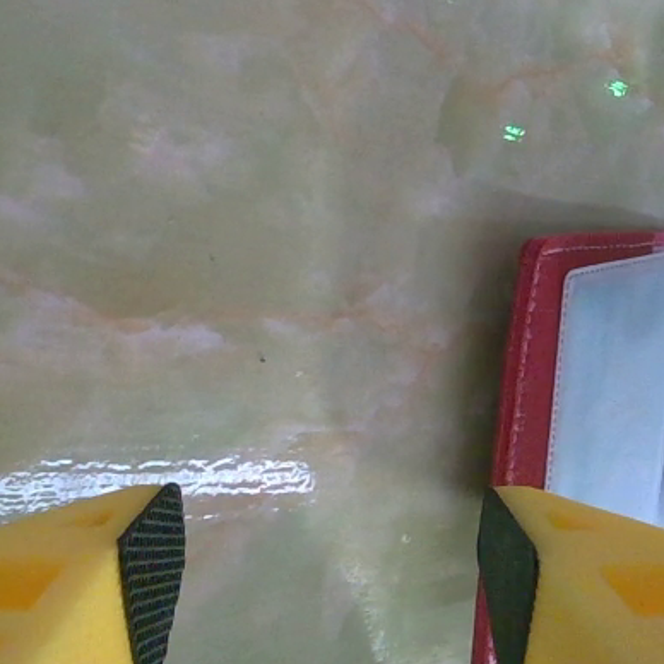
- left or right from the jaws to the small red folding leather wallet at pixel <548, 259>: right
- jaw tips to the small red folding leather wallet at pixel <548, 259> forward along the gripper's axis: 5.8 centimeters
